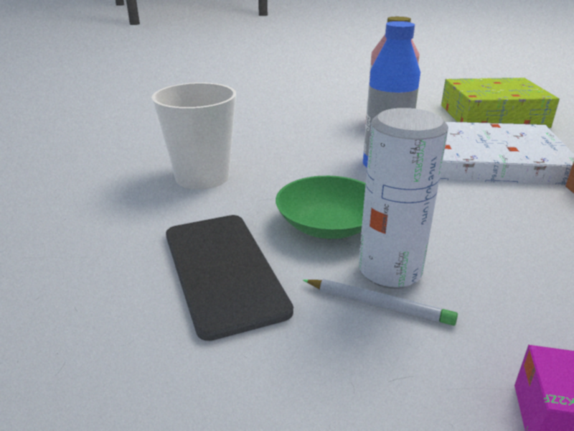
Q: I'm trying to tell which is farther from the camera, the bowl seen at column 323, row 205 or the phone seen at column 226, row 278.
A: the bowl
Q: Estimate the distance between the camera and the can seen at column 400, row 195. (in m) No need to be exact.
A: 0.35 meters
Q: How far would I have to move to get from the book seen at column 505, row 154 to the phone seen at column 226, row 278 in a straight line? (in m) No need to be exact.
A: 0.36 meters
Q: is the spot at pixel column 370, row 269 nearer to camera compared to the book seen at column 505, row 154
A: yes
Q: Compute the norm of the vector from the can seen at column 400, row 195 to the bowl seen at column 323, row 205. (in m) No need to be exact.
A: 0.16 meters
Q: Which one is less deep in the scene, the spot at pixel column 176, row 223 or the spot at pixel column 377, row 225?
A: the spot at pixel column 377, row 225
Q: distance from camera to the spot at pixel column 269, row 255? (in m) No need to be exact.
A: 0.44 meters
Q: Tell me how far into the scene the spot at pixel column 184, row 146 sits, measured from the camera. (in m) No need to be exact.
A: 0.51 meters
